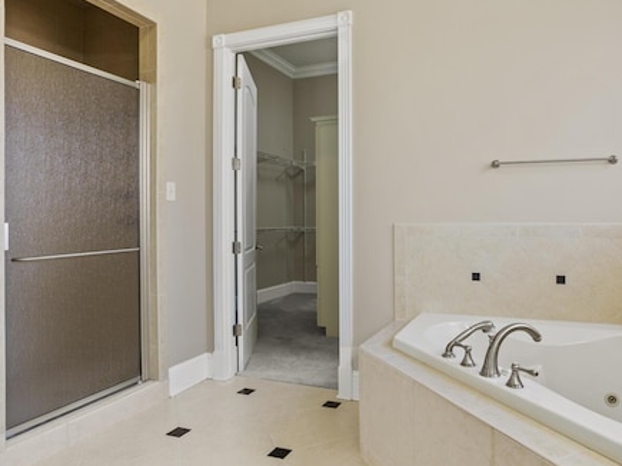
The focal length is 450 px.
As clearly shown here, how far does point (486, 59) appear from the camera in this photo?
233cm

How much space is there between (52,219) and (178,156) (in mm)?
836

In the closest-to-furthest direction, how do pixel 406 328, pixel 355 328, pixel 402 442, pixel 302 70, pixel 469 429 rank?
1. pixel 469 429
2. pixel 402 442
3. pixel 406 328
4. pixel 355 328
5. pixel 302 70

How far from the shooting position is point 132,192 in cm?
269

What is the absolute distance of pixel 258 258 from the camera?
568 cm

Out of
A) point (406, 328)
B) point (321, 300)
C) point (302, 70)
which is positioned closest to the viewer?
point (406, 328)

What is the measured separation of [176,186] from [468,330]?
1.95 m

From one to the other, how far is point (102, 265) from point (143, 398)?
77 cm

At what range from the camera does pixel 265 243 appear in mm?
5839

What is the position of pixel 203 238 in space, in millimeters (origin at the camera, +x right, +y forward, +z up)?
(-700, 3085, -34)

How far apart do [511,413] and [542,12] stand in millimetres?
2046

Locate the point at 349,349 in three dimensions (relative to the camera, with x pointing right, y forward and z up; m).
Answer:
(0.24, 2.64, -0.69)

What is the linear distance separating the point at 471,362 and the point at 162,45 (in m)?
2.44

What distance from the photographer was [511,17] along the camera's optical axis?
2.28m

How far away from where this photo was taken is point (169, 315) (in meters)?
2.81

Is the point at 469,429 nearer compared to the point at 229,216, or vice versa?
the point at 469,429

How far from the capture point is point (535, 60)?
7.32 feet

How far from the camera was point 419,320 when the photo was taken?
2.31 m

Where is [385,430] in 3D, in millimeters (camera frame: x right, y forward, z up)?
(303, 1762, -794)

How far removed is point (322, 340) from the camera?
12.8ft

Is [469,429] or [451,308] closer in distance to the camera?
[469,429]

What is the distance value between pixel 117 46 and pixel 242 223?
150 cm

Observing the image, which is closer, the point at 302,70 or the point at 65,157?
the point at 65,157
